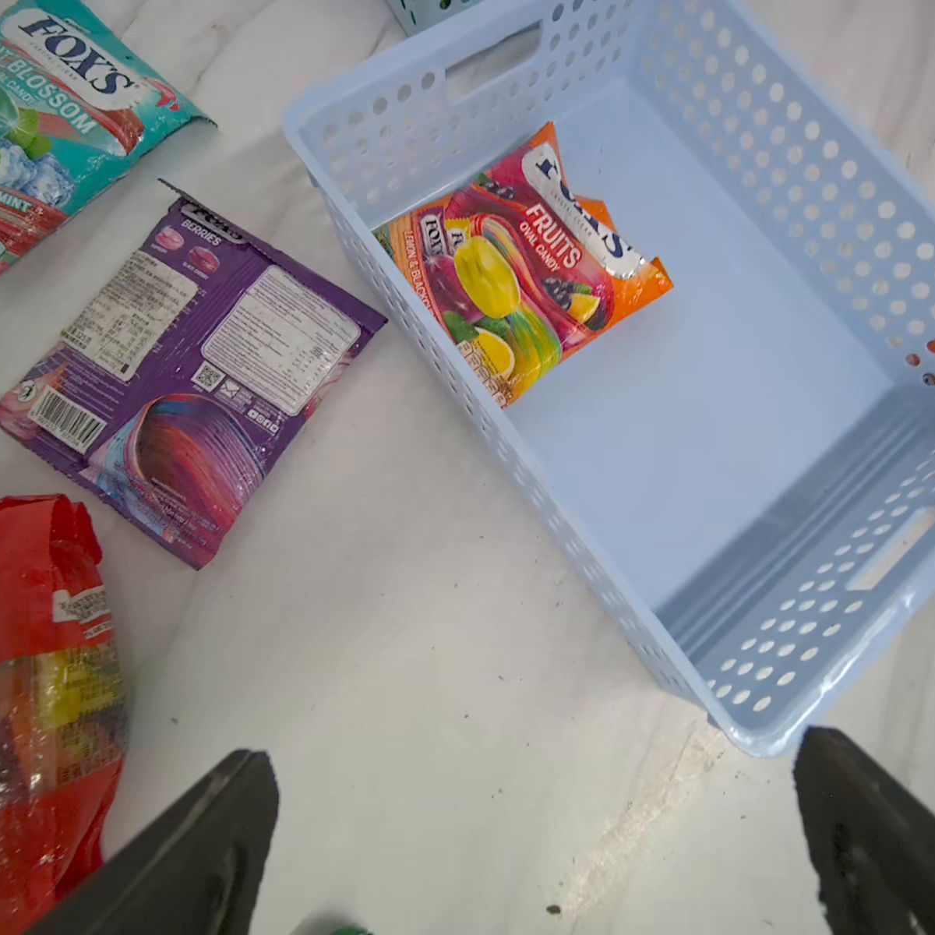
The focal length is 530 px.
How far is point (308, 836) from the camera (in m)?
0.24
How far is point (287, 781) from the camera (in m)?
0.25
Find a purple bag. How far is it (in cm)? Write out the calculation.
Position in the image: (164, 403)
Edge pixels: (93, 490), (271, 247)
Size in the image = sqrt((271 - 93)^2 + (490 - 247)^2) = 301 px
Actual size: about 14.5 cm
Distance from the camera = focal length * actual size / size in the image = 530 * 14.5 / 301 = 25.5 cm
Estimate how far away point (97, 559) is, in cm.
25.0
